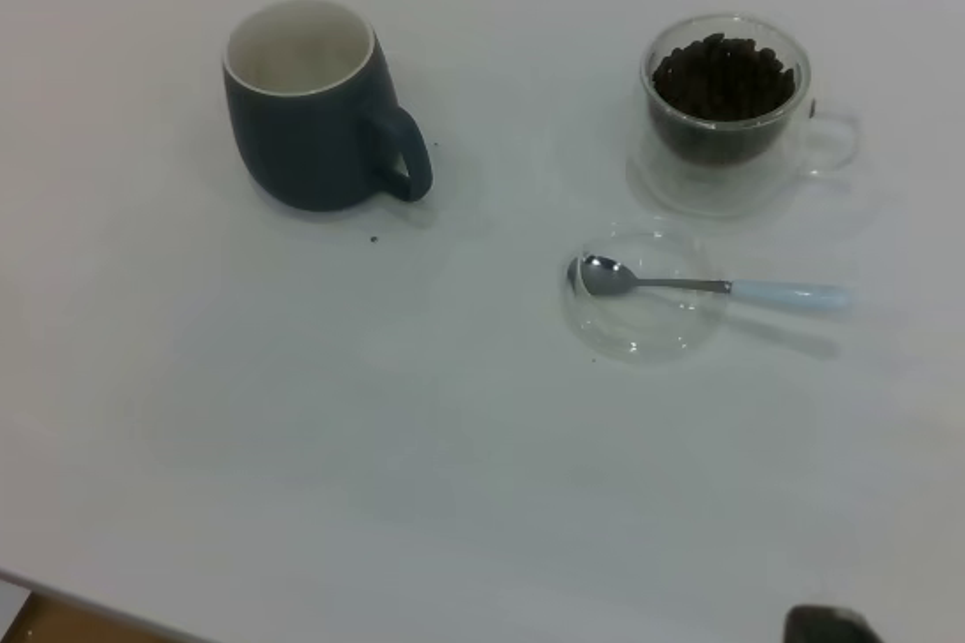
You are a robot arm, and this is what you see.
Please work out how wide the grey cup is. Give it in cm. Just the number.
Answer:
9.3
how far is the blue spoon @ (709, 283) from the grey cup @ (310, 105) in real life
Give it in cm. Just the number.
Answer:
22.7
